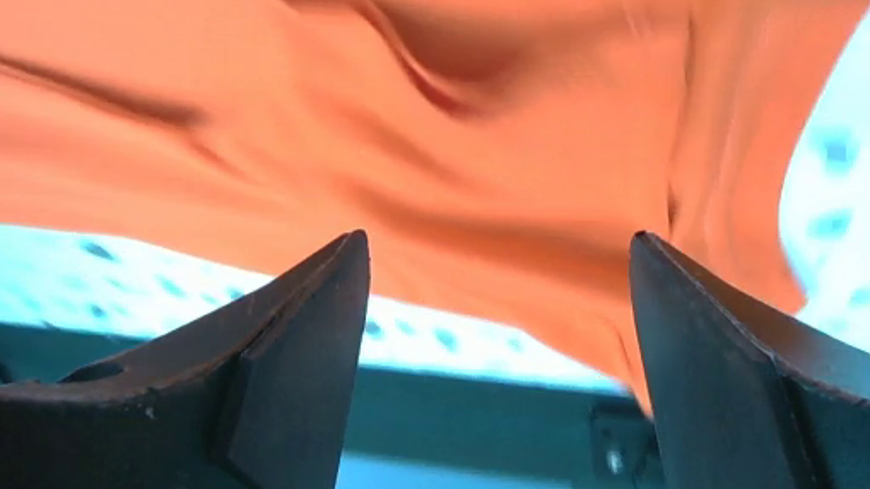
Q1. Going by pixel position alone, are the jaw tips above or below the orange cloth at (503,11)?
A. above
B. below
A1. B

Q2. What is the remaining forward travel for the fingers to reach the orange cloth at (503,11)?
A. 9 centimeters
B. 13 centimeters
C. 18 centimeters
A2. A

